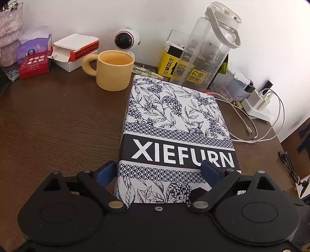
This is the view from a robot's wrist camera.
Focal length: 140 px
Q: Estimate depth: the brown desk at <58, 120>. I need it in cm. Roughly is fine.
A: Depth: 25 centimetres.
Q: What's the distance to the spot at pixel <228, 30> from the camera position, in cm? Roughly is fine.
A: Close to 24 centimetres.
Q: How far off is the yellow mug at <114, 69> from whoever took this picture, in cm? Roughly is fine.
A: Around 30 centimetres.
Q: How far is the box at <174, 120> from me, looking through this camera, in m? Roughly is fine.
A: Around 0.18 metres.
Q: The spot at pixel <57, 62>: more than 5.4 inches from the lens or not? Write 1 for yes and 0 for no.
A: 1
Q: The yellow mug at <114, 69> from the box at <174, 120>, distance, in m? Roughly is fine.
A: Roughly 0.21 metres in a straight line.
